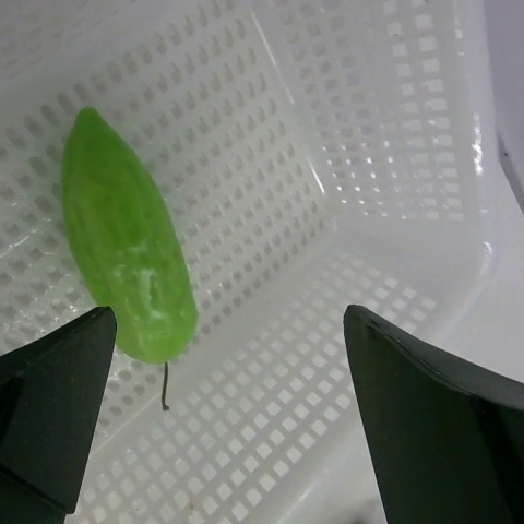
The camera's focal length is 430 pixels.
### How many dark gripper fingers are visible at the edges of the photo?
There are two dark gripper fingers visible.

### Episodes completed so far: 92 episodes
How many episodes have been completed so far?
A total of 92 episodes have been completed so far.

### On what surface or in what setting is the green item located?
Inside a white perforated plastic basket

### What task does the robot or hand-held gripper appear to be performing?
Picking up or placing a vegetable

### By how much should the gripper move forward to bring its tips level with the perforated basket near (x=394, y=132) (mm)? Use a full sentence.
Moving straight along its axis, the tool tip reaches the level of the perforated basket near (x=394, y=132) after 136 mm.

